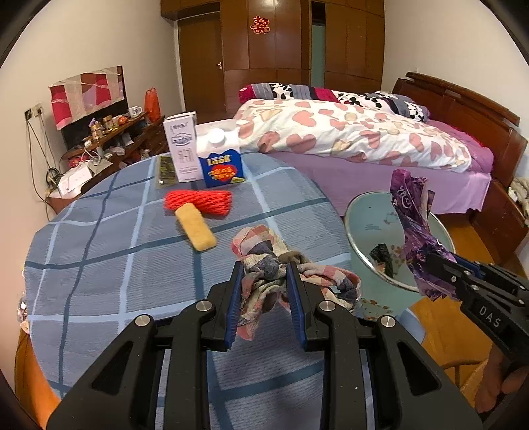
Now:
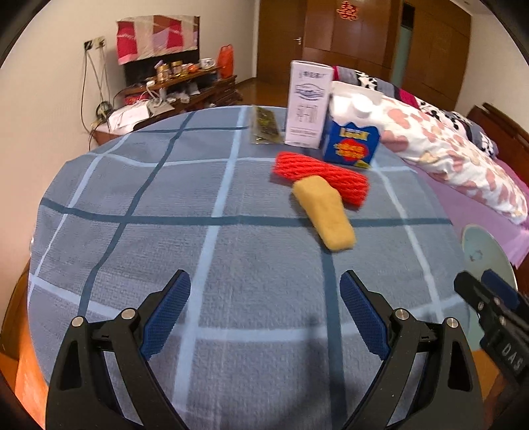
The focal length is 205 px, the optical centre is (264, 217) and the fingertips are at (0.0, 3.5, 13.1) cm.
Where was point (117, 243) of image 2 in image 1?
[80, 279]
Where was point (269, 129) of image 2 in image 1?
[168, 173]
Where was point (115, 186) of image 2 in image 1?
[72, 243]
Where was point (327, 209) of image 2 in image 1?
[191, 224]
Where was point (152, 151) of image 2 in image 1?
[93, 212]
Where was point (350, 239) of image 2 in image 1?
[209, 240]
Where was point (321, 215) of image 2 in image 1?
[188, 230]
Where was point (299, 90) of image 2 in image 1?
[174, 140]
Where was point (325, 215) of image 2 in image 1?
[190, 229]
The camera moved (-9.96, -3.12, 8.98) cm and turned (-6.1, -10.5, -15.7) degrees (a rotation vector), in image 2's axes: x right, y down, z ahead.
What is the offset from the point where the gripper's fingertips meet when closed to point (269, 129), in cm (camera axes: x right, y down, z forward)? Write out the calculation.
Same point in image 1: (168, 173)
Lens distortion: too large to triangulate
Depth ≈ 30.9 cm
Right of the camera ≈ 0.8 cm
Down from the camera ≈ -14.3 cm
From the fingertips = (right, down, depth) - fingertips = (0.8, -14.3, 30.9) - (0.0, 3.5, 13.1) = (0.8, -17.8, 17.8) cm
If I closed now, would that point be between the fingertips? no
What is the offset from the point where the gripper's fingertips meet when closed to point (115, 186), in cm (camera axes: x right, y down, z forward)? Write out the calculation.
Same point in image 1: (72, 243)
Lens distortion: too large to triangulate
Depth ≈ 21.5 cm
Right of the camera ≈ -19.7 cm
Down from the camera ≈ -4.1 cm
From the fingertips = (right, down, depth) - fingertips = (-19.7, -4.1, 21.5) - (0.0, 3.5, 13.1) = (-19.7, -7.6, 8.4) cm
If I closed now, would that point be between the fingertips? no
